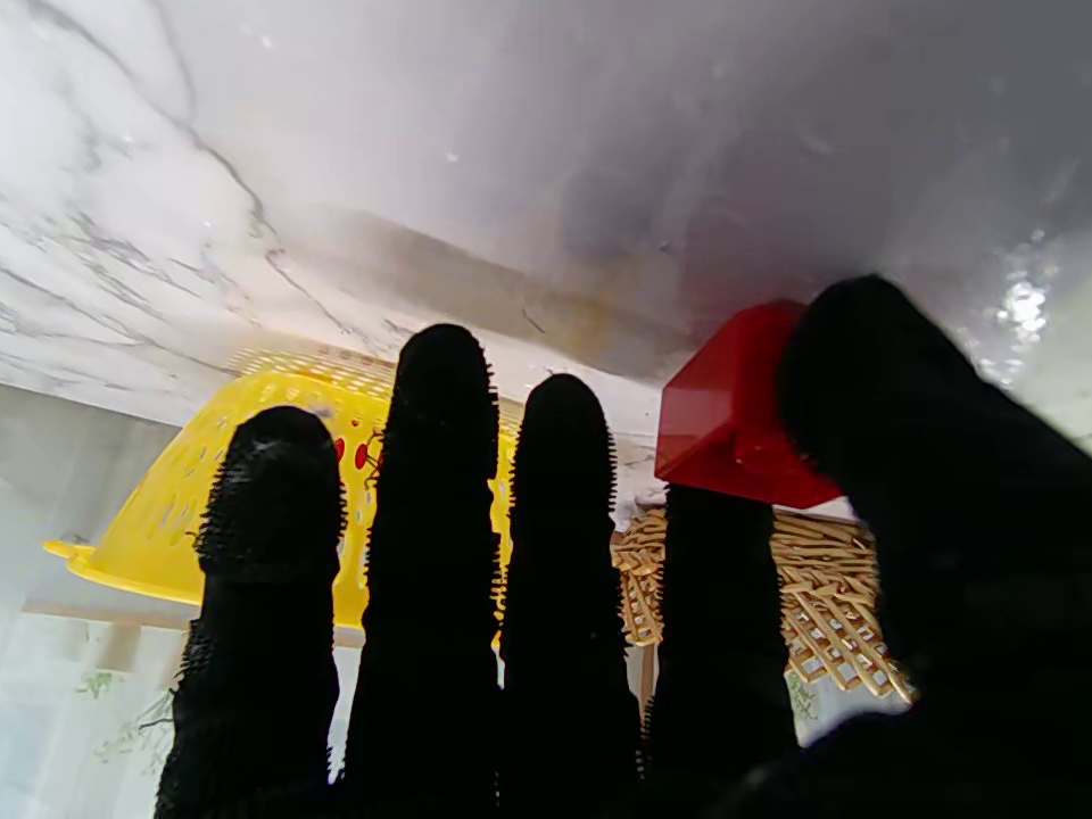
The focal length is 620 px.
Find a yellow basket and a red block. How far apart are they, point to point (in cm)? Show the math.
Yellow basket: at (332, 382), depth ≈ 19.2 cm
Red block: at (727, 453), depth ≈ 9.4 cm
Offset across the image ≈ 9.5 cm
Depth offset = 19.2 − 9.4 = 9.8 cm
Distance = √(offset across the image² + depth offset²) = √(9.5² + 9.8²) = 13.6 cm
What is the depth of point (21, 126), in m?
0.092
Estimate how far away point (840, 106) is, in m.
0.062
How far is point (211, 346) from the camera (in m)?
0.194
